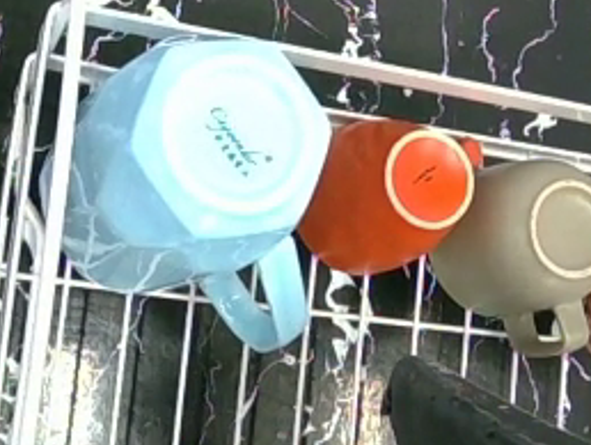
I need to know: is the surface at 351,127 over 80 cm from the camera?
No
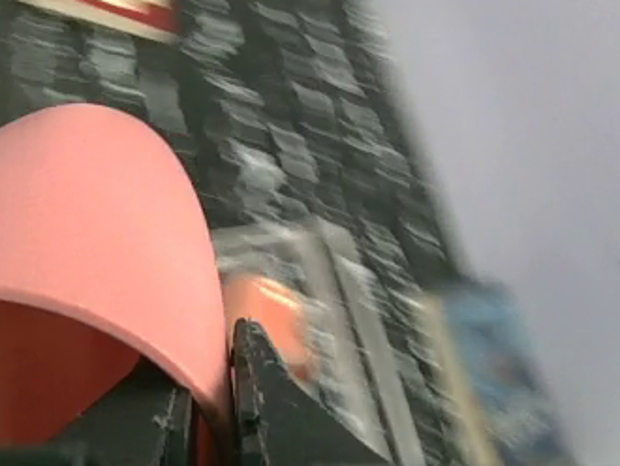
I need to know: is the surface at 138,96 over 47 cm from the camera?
Yes
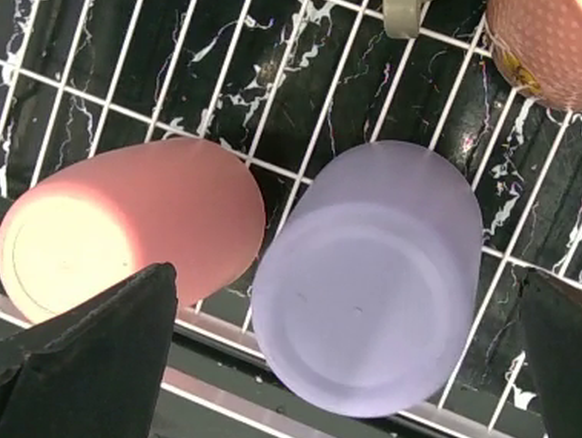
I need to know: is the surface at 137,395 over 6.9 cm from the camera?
Yes
